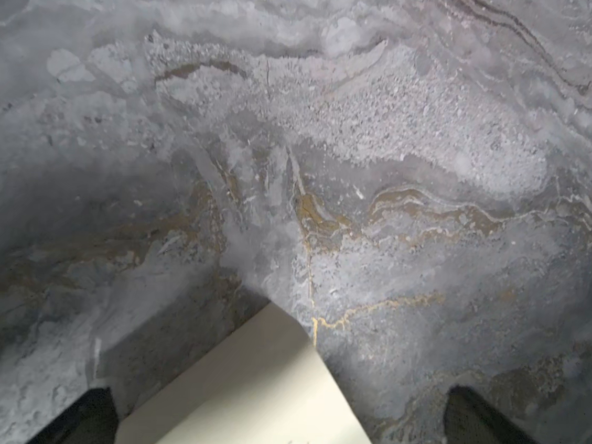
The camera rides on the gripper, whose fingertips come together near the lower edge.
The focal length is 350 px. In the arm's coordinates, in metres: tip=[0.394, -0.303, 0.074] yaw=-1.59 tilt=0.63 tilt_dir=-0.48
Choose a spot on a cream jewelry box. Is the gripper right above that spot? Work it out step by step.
Cream jewelry box: pixel (250, 430)
Going straight down, the gripper lands at: (259, 375)
Gap right in the image ≈ -0.004 m
Gap up in the image ≈ -0.016 m
Image right, in the arm's axes = (cos(yaw), sin(yaw)) = (cos(-1.59), sin(-1.59)) = (-0.019, -1.000)
Image up, in the arm's axes = (-sin(yaw), cos(yaw)) = (1.000, -0.019)
Move = gap right · image right + gap up · image up = -0.004 · (-0.019, -1.000) + (-0.016) · (1.000, -0.019) = (-0.016, 0.004) m
Target = tip + move = (0.394, -0.303) + (-0.016, 0.004) = (0.378, -0.299) m
Distance to move = √((-0.016)² + 0.004²) = 0.016 m
Lined up (within 0.02 m)? 0.016 < 0.02, so yes
